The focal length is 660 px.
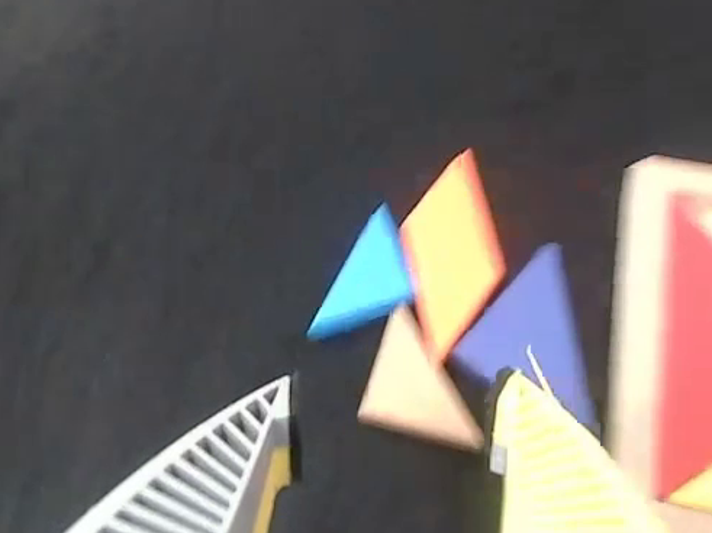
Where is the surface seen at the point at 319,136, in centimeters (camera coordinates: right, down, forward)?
(-1.3, -4.8, 24.2)

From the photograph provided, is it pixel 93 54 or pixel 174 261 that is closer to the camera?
pixel 174 261

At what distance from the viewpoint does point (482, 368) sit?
0.195m

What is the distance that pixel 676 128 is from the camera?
239 millimetres

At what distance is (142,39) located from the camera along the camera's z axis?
10.59 inches

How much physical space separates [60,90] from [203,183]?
0.077 m

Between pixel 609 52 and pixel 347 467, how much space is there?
18.2 centimetres

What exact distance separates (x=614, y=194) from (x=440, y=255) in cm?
6.7

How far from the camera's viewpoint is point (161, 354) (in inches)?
8.10

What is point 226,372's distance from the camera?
20.2 centimetres

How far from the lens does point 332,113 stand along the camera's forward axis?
0.247 metres

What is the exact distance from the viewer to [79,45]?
0.269 meters

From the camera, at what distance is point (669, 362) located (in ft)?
0.643

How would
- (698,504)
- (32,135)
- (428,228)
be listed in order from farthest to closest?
(32,135), (428,228), (698,504)

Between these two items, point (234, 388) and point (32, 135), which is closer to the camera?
point (234, 388)

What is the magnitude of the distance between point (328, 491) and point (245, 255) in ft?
0.268

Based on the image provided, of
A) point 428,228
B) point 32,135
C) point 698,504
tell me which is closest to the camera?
point 698,504

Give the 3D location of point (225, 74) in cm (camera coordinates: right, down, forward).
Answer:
(-5.1, -7.5, 25.9)

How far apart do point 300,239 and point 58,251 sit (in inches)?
3.31

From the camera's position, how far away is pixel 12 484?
189 mm

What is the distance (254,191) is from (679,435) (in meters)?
0.152

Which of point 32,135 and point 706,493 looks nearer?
point 706,493

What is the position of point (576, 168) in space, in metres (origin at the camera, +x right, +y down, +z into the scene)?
(0.076, -0.034, 0.233)
